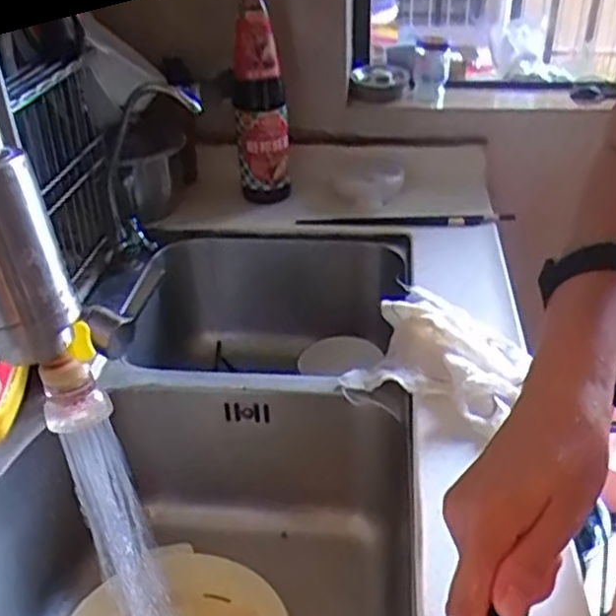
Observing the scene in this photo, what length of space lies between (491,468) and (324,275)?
53.3 cm

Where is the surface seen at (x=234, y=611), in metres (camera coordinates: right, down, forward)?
(-0.069, 0.283, 0.659)

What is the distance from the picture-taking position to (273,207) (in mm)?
935

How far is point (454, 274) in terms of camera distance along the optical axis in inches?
34.17

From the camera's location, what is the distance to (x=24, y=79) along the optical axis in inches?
27.78

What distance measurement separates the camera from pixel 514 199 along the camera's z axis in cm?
96.1

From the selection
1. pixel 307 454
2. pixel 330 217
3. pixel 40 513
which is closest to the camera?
pixel 40 513

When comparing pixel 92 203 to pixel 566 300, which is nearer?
pixel 566 300

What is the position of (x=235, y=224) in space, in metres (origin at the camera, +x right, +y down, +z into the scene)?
(-0.090, -0.103, 0.917)

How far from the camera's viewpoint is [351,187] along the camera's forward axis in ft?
3.020

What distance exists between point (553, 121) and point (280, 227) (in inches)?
15.57

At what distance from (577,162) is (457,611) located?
78.5 cm

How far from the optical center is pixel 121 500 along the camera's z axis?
0.479m

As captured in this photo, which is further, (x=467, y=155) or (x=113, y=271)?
(x=467, y=155)

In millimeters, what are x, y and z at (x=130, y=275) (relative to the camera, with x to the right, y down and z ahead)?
(-199, -36, 824)

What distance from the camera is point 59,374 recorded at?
435 millimetres

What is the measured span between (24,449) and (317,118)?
1.808 feet

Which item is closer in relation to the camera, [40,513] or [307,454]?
[40,513]

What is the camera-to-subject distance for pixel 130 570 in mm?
496

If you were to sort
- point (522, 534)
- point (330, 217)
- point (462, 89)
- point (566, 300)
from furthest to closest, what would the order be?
point (462, 89), point (330, 217), point (566, 300), point (522, 534)

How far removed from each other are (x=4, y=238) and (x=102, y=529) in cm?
22.6

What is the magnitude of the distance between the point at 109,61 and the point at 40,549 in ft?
1.644

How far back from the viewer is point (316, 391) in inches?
26.84
